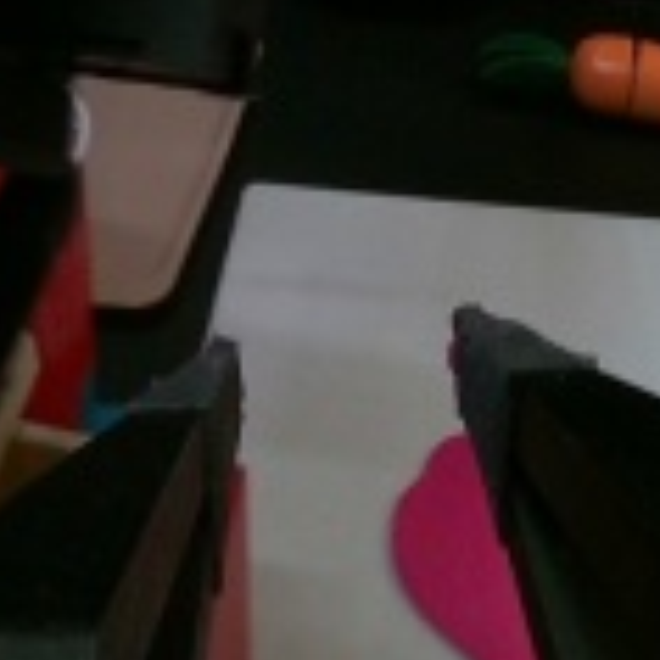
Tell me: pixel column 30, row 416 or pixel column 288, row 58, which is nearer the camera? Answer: pixel column 30, row 416
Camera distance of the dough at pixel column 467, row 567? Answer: 33.9 centimetres
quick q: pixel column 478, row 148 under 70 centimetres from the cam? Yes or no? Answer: yes
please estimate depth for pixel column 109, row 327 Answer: 43.9 centimetres
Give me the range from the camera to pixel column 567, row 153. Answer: 54.0 centimetres
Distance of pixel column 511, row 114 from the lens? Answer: 56.8 centimetres
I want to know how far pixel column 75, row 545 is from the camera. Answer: 8.6 centimetres
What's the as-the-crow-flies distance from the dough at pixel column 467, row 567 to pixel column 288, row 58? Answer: 35.6 centimetres
